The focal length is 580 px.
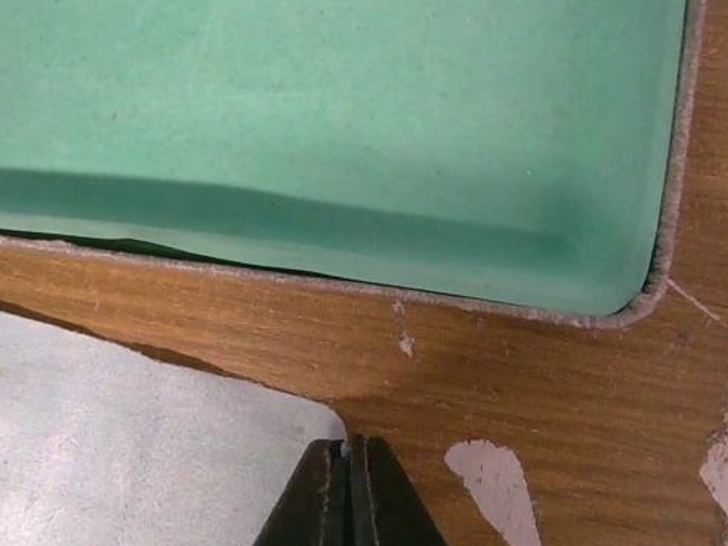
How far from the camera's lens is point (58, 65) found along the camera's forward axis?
10.4 centimetres

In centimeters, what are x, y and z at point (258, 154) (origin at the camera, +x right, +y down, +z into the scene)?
(-1.8, -2.0, 9.8)

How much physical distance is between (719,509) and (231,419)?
0.260 ft

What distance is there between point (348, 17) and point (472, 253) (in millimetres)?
44

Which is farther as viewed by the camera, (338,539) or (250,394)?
(250,394)

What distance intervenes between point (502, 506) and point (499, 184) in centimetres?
5.2

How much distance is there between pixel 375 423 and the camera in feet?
0.319

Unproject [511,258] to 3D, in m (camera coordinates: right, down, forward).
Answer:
(0.023, -0.002, 0.090)

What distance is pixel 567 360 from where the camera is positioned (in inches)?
3.65

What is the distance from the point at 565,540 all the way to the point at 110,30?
0.383ft

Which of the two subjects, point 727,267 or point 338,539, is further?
point 727,267

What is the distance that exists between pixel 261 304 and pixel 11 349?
0.051 m

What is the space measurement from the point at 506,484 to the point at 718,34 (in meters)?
0.077

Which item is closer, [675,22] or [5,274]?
[675,22]

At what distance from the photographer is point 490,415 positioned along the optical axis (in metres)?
0.095

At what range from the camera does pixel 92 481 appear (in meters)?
0.104

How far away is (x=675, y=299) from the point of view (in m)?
0.091

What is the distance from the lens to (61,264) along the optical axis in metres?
0.105

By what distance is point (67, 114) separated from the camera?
103 mm

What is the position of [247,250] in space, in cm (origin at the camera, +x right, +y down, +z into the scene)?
(-1.7, -0.3, 8.3)

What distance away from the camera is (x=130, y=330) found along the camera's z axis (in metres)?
0.103
